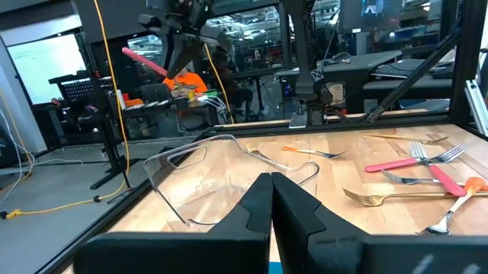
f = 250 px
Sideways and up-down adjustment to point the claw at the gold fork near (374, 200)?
right by 19.0 centimeters, then down by 16.7 centimeters
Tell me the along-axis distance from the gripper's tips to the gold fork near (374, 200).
23.4 centimeters
